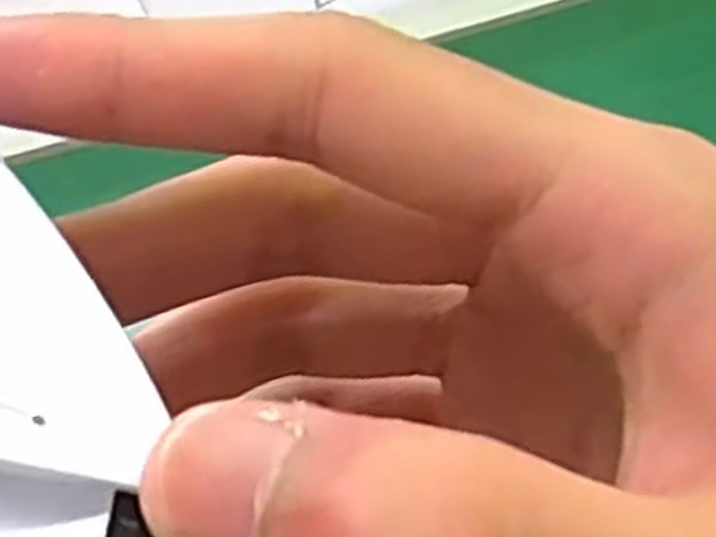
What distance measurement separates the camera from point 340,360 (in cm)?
17.0

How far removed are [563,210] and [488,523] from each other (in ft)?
0.15

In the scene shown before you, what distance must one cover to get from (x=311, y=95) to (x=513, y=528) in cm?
5.8

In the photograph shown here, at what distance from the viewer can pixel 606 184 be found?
0.12 meters

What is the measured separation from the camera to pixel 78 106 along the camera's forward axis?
12.8 centimetres

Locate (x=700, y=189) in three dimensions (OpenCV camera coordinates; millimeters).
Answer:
(40, -9, 119)

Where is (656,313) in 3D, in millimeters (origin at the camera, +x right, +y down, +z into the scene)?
(34, 5, 120)

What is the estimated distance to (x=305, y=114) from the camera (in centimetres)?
12.6

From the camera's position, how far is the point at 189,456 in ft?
0.32

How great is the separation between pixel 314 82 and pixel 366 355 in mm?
57

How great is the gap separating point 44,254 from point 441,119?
46mm

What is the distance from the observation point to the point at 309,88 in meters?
0.12

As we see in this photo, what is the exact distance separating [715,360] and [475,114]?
0.04 metres

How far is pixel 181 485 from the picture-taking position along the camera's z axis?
0.318 ft

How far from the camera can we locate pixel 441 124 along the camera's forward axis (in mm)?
126

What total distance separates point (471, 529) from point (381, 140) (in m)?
0.05

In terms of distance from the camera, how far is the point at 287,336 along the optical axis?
16.8cm

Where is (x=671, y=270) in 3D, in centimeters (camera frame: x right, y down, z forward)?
(3.6, 0.0, 11.8)
